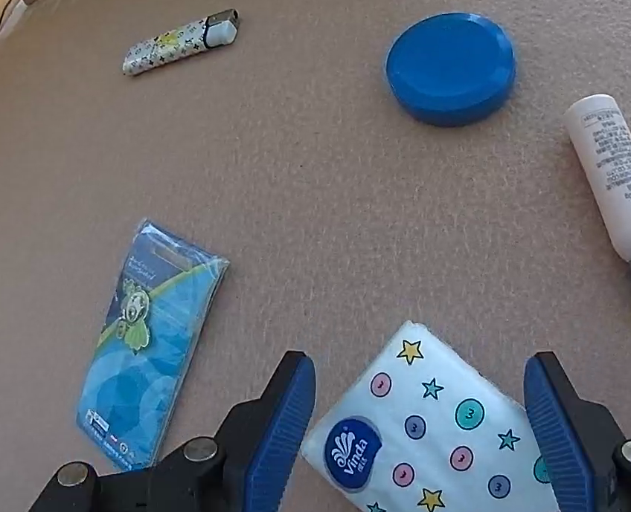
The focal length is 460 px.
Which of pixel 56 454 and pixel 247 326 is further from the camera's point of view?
pixel 56 454

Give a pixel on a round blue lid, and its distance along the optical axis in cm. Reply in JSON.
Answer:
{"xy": [451, 77], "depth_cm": 15.3}

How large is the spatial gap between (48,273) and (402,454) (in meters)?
0.235

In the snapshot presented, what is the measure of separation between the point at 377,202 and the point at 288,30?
0.112 metres

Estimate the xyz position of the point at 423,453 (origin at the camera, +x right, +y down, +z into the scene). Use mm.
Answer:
(26, 52, 109)

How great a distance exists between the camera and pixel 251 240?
0.186 meters

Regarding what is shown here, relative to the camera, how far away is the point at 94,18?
1.074ft

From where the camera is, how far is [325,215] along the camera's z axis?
0.174 m

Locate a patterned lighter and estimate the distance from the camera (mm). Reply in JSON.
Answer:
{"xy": [181, 44], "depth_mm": 232}

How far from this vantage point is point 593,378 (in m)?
0.120

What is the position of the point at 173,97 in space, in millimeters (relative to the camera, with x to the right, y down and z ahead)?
(-82, -85, 236)

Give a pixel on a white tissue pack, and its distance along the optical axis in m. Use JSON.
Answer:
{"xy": [438, 471], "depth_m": 0.107}

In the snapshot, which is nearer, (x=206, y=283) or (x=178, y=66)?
(x=206, y=283)

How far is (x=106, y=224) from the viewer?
0.231m

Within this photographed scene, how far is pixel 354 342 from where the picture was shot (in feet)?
0.514

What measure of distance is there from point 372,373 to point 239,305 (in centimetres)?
7.7

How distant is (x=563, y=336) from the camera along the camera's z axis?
127 millimetres

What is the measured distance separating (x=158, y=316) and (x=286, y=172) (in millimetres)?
82

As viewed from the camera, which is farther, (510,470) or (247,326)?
(247,326)

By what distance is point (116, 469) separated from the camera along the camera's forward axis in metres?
0.191
